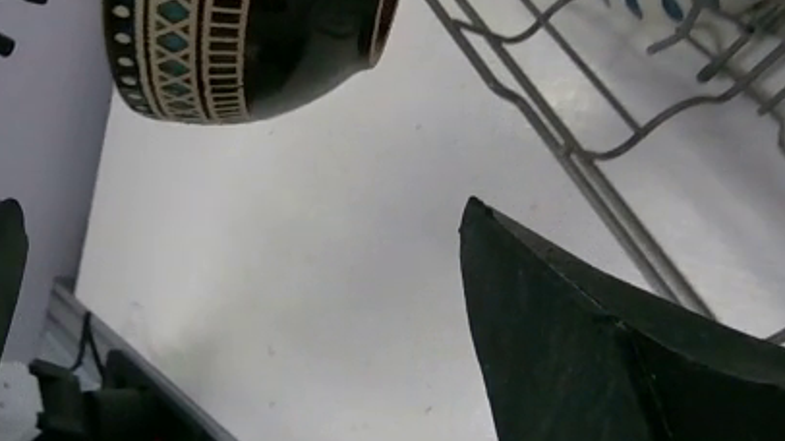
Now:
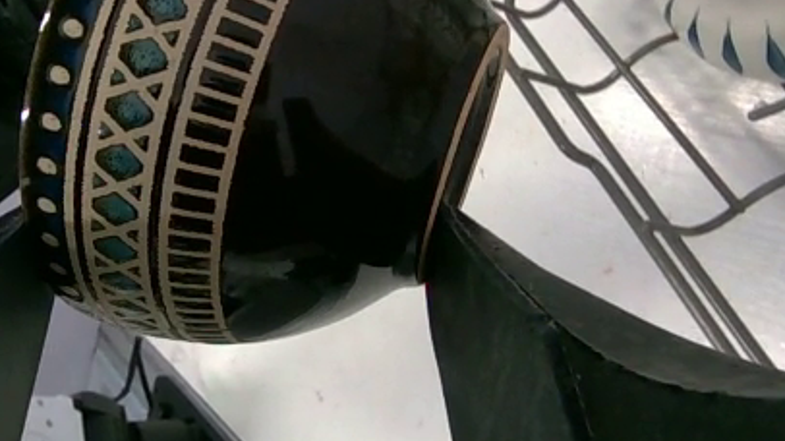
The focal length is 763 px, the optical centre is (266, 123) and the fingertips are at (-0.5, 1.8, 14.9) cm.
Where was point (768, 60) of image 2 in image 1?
[663, 5]
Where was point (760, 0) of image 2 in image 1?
out of view
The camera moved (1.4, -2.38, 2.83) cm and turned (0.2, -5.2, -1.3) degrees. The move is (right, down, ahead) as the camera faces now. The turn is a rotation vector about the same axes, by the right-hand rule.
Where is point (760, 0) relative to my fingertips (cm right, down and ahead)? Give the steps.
In image 1: out of view, so can't triangulate
Depth ~ 28.4 cm
Right of the camera ~ 18.6 cm
Down from the camera ~ -4.6 cm
From the fingertips = (right, down, depth) - fingertips = (18.6, -4.6, 28.4) - (-0.5, 1.8, 14.9) = (19.1, -6.4, 13.5) cm
Between the fingers? no
